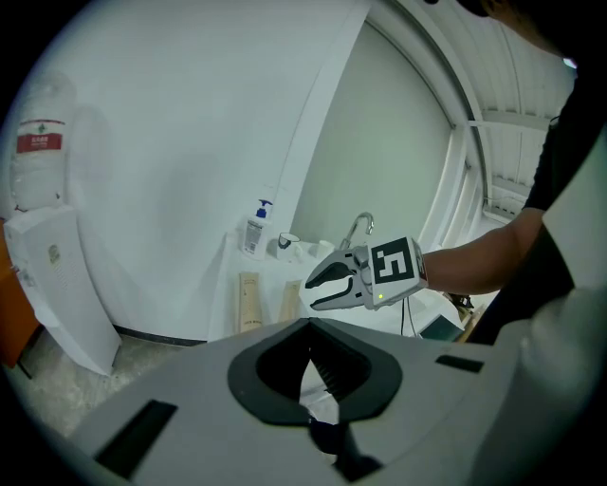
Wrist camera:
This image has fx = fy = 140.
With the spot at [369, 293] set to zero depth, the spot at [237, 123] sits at 16.6 cm.
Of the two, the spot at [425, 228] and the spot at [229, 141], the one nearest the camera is the spot at [229, 141].
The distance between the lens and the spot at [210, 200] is 44.0 cm.
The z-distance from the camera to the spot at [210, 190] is 42.6 cm.
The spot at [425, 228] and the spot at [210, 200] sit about 194.9 cm from each other.
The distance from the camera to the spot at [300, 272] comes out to 50.5 cm.
